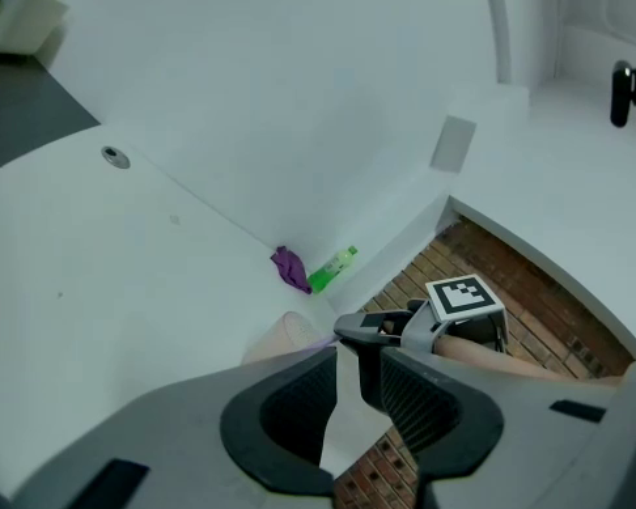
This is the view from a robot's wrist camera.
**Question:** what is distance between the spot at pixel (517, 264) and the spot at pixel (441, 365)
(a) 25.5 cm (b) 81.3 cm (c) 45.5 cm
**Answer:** (b) 81.3 cm

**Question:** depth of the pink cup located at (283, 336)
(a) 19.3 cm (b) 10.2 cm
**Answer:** (a) 19.3 cm

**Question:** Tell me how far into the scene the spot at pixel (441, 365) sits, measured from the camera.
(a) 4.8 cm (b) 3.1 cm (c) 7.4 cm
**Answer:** (c) 7.4 cm

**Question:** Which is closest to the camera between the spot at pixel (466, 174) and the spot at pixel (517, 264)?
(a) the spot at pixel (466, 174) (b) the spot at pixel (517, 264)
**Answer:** (b) the spot at pixel (517, 264)

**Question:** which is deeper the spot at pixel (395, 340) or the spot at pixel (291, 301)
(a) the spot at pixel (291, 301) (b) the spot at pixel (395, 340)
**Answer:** (a) the spot at pixel (291, 301)

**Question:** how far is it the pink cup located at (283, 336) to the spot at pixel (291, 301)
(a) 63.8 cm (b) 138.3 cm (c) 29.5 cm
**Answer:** (c) 29.5 cm

